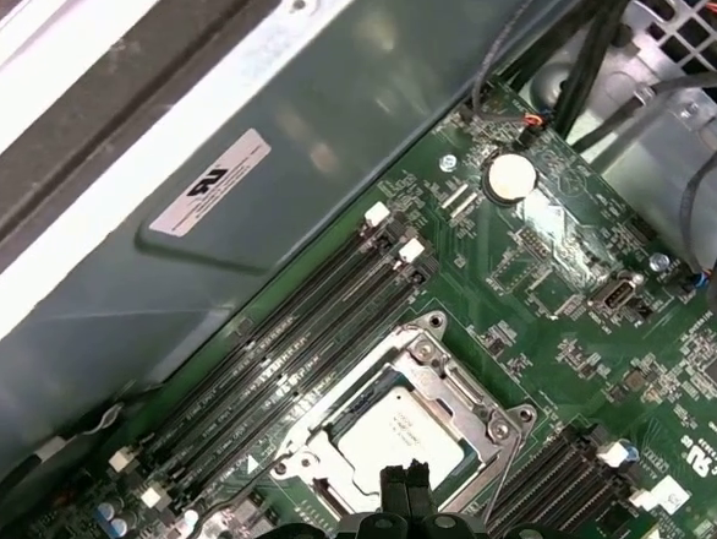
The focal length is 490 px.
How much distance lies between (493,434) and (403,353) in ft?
0.166

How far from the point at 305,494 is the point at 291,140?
0.159 meters

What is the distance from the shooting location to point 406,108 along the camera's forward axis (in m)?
0.175

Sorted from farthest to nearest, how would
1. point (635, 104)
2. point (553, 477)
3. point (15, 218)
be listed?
point (635, 104) → point (553, 477) → point (15, 218)

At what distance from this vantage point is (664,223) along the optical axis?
0.221 m

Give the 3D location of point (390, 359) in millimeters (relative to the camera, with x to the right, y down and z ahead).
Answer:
(14, 39, 209)

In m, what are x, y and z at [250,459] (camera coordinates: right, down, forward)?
(-0.048, 0.084, 0.213)

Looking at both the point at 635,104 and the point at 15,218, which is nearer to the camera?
the point at 15,218

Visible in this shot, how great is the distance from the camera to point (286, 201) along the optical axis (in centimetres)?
15.5

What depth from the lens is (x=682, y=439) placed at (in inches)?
7.94

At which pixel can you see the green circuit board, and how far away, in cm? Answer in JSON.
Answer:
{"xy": [565, 256], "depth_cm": 20.9}

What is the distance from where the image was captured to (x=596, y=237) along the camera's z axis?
20.9 cm

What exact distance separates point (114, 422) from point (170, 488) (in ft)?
0.127

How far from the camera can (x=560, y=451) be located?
20.0 centimetres

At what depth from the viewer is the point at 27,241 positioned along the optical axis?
68 mm

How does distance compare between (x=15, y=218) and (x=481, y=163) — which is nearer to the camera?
(x=15, y=218)

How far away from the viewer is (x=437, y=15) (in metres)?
0.130

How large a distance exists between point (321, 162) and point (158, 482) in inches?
5.92
